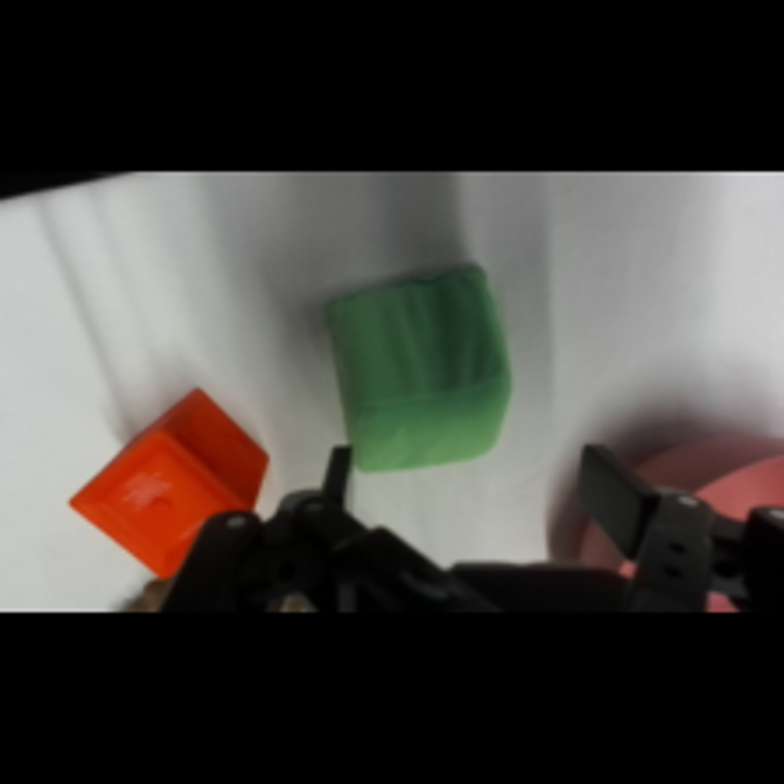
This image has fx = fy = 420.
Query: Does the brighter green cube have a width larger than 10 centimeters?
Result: no
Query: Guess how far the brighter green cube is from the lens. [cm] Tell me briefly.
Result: About 18.7 centimeters from the camera.
